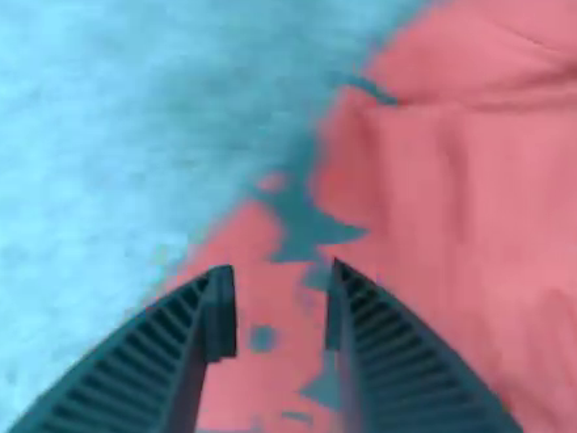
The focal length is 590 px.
> The point at (193, 234) to the point at (32, 217), how far in centimetres?
6
> What distance is the point at (268, 99) from the camera at in centimetres?
20
> How far is the point at (193, 234) from me, looking through this camera in centimetres?
20
> how far away is the point at (307, 272) from the camera in this shot
I need it in centimetres.
19
> So how far away from us is the point at (356, 301) in this picture in centimetres?
12
> Let me check the distance from the point at (121, 160) to the point at (307, 272). I need it in centimetres.
7
> Could you estimate how far the point at (32, 217) is from the camera in centimetres?
21
